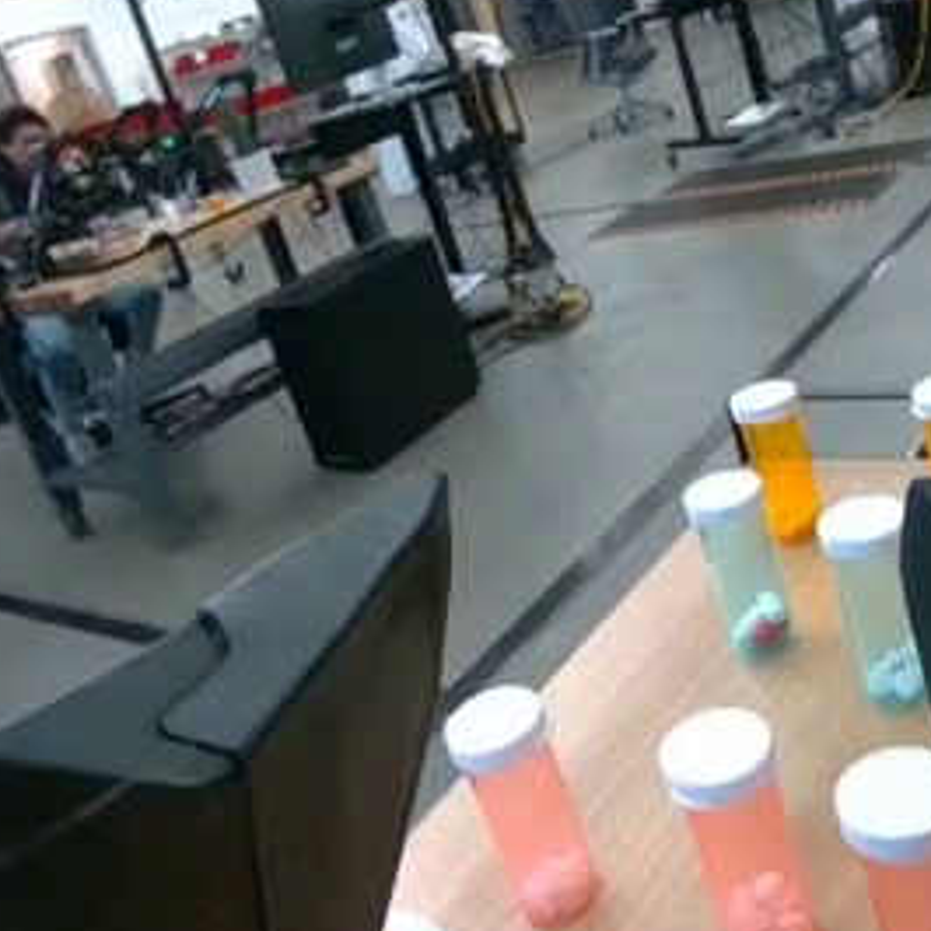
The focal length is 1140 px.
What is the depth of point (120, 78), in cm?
452.8
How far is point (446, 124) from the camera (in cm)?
510.0
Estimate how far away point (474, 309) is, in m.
4.522
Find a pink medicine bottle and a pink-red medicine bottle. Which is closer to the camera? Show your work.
Pink medicine bottle: at (904, 810), depth ≈ 23.0 cm
Pink-red medicine bottle: at (715, 750), depth ≈ 26.0 cm
Compare the depths: 23.0 < 26.0
Closer: pink medicine bottle
